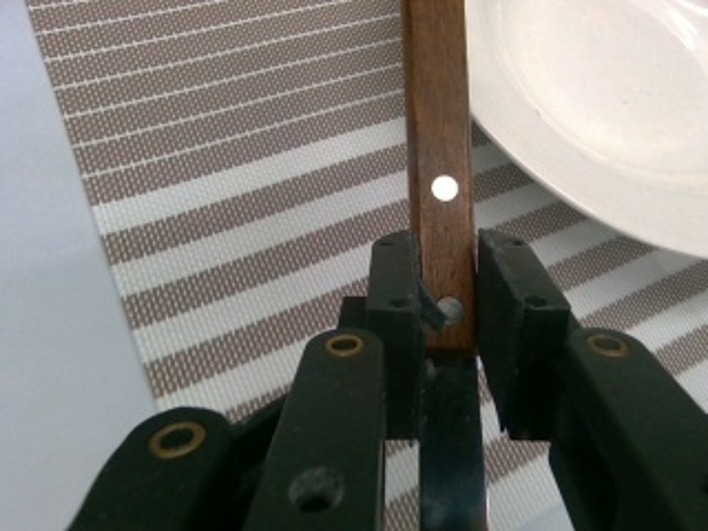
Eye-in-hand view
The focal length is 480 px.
Judge whether the surface at 669,144 lies more than 29 cm away from the camera.
[1] Yes [2] No
Answer: 2
Judge whether the surface at 171,105 lies more than 40 cm away from the camera.
[1] Yes [2] No
Answer: 2
Judge whether the handle near 439,133 lies more than 4 cm away from the camera.
[1] Yes [2] No
Answer: 1
Judge whether the white deep plate near 680,109 lies more than 10 cm away from the camera.
[1] No [2] Yes
Answer: 2
Judge whether the surface at 9,383 lies more than 8 cm away from the camera.
[1] Yes [2] No
Answer: 1
Judge whether the surface at 346,105 lies more than 9 cm away from the camera.
[1] Yes [2] No
Answer: 1
distance the white deep plate near 680,109 and the handle near 439,133
[1] 17.0 cm [2] 27.5 cm [3] 10.5 cm
Answer: 1
Determine whether the surface at 21,67 is located at a distance greater than 45 cm from the camera.
[1] Yes [2] No
Answer: 2
